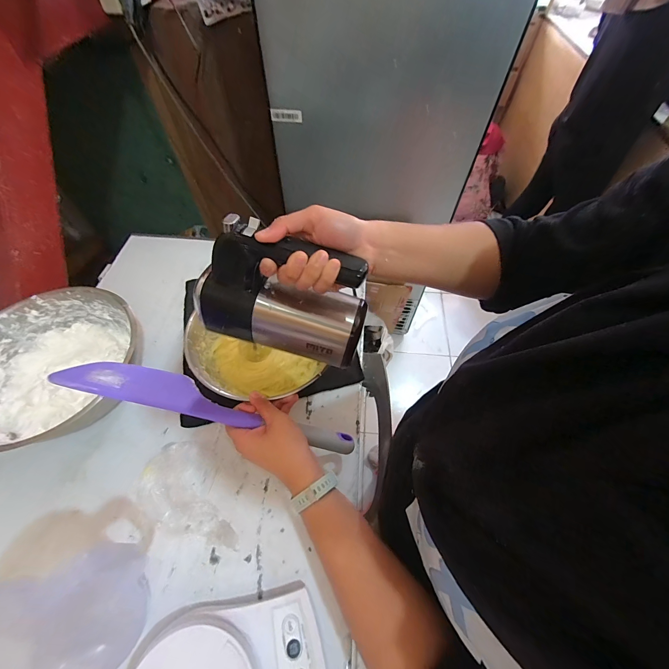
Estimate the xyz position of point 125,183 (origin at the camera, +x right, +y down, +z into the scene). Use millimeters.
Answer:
(-813, -587, 1164)

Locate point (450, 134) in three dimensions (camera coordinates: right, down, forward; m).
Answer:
(0.323, -0.555, 0.833)

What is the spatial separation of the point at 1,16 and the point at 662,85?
5.205ft

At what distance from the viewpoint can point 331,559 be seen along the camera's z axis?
280mm

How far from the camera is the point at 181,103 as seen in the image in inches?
31.45

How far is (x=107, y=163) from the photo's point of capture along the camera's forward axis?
1095mm

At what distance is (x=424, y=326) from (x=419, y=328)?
0.078ft

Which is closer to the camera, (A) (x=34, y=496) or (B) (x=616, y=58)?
(A) (x=34, y=496)

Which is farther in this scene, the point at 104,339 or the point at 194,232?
the point at 194,232

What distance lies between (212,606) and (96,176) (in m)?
1.410

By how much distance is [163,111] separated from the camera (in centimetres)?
98.8

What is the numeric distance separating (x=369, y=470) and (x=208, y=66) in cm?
144.2

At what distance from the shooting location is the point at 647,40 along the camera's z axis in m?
0.797

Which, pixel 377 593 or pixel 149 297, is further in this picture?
pixel 149 297

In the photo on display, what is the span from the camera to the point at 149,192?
120.9cm

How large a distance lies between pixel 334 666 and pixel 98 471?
1.247 feet

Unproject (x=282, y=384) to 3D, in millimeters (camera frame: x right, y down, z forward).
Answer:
(-79, 75, 448)

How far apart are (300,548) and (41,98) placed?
2.934ft

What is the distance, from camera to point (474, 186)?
1.665 metres

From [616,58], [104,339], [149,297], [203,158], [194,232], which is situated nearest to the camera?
[104,339]

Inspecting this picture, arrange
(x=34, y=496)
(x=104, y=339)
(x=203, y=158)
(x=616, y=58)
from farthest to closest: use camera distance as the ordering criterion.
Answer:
(x=203, y=158)
(x=616, y=58)
(x=104, y=339)
(x=34, y=496)

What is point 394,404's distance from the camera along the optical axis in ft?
4.707

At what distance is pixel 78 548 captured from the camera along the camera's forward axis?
34.8 centimetres
